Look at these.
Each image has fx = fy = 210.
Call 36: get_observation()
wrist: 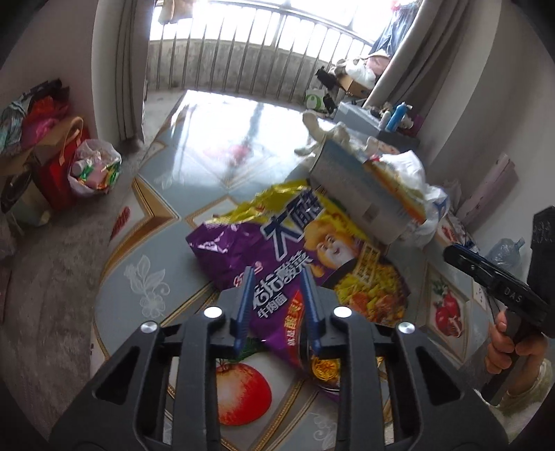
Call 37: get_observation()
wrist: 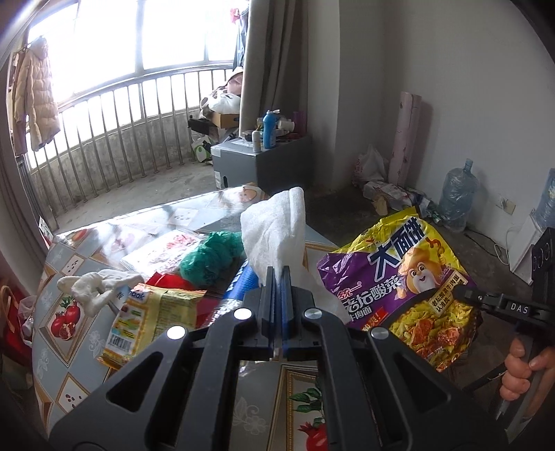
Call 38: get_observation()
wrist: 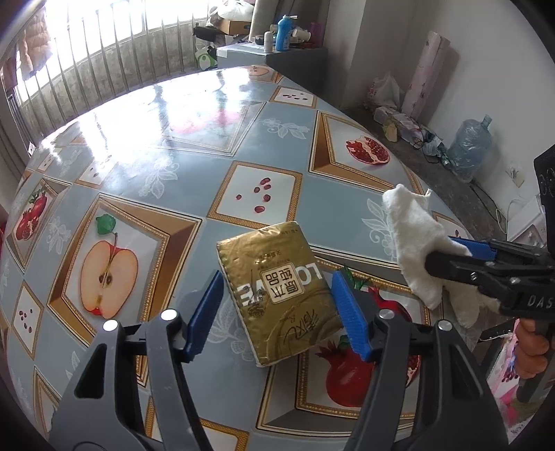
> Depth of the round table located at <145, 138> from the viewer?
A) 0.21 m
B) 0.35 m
A
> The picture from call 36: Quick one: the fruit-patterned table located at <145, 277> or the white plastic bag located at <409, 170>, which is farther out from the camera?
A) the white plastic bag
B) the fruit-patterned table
A
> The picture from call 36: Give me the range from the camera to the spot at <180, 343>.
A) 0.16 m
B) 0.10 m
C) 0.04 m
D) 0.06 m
D
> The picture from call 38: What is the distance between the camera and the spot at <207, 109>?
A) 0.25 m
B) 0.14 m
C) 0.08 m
A
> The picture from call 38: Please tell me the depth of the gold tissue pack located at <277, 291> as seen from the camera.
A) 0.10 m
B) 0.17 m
A
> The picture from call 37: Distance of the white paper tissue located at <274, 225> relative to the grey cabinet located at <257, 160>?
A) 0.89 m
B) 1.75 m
A
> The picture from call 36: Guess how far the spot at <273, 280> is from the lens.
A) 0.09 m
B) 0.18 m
B
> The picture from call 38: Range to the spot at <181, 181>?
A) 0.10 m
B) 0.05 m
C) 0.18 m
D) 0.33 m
C
